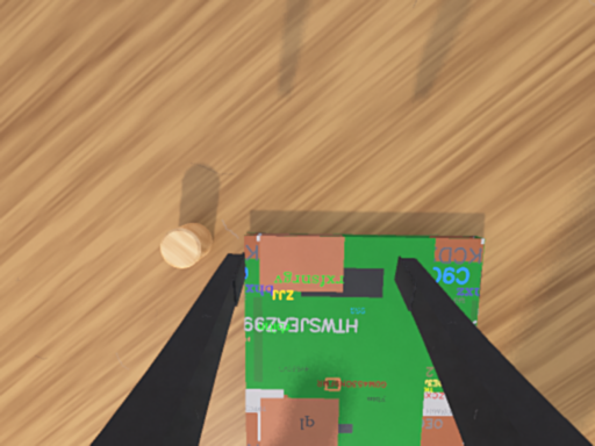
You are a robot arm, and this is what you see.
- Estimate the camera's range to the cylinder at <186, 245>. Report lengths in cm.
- 17.3cm
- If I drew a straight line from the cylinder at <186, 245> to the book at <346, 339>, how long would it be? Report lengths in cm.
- 11.4cm
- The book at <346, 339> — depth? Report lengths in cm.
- 19.6cm
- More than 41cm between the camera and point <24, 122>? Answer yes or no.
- no
